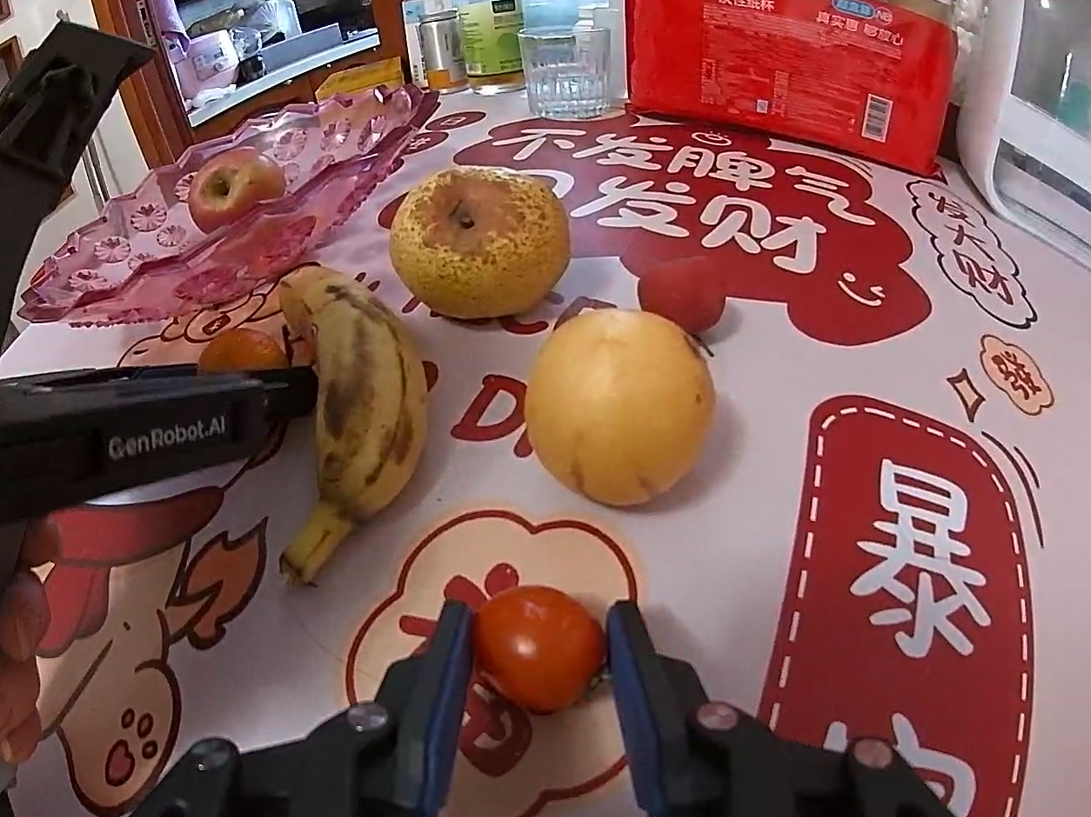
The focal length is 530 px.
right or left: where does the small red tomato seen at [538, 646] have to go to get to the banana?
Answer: Left.
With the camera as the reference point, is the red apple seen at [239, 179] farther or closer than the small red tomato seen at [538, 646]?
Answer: Farther.
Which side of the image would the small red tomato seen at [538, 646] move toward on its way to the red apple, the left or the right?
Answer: Left.
